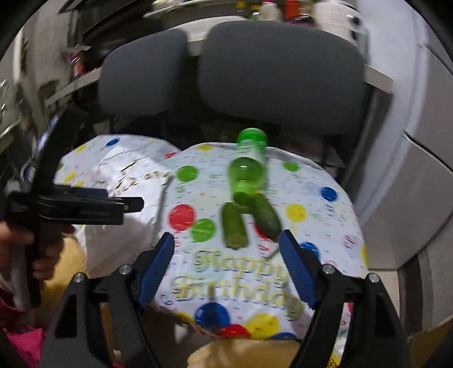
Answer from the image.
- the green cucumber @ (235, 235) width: 2.7 cm.
